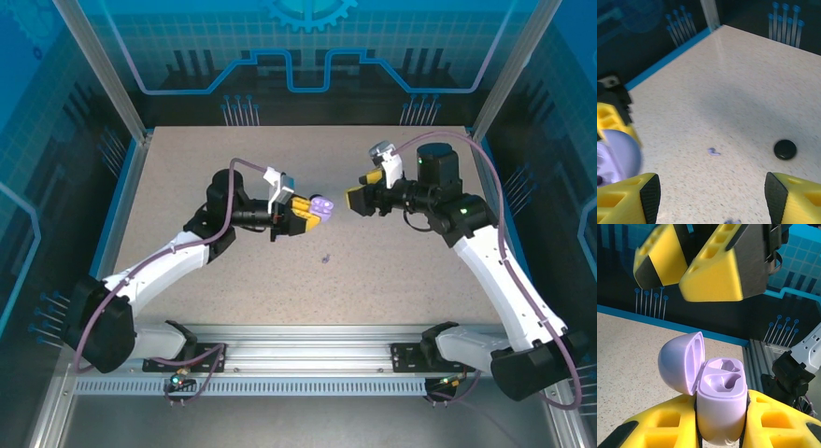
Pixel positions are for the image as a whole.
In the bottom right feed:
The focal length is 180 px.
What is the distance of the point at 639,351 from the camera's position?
0.550m

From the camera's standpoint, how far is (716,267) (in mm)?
109

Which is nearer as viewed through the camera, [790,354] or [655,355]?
[790,354]

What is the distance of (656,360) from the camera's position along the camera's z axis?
0.533 meters

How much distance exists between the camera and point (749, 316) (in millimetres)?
709

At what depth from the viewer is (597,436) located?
0.336 metres

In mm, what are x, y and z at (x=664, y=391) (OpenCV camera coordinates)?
(-108, 135, 449)

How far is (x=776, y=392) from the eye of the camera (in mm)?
457

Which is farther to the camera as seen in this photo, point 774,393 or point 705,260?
point 774,393

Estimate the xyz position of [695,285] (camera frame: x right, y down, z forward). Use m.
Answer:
(-0.008, -0.032, 0.116)

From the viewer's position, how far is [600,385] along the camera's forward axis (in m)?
0.427

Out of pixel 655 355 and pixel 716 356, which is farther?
pixel 716 356

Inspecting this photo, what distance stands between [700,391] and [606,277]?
0.760 meters

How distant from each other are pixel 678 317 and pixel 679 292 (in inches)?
4.05

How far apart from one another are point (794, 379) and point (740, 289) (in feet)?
1.141

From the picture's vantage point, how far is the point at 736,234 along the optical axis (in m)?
0.109

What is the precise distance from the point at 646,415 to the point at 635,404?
38.3 centimetres
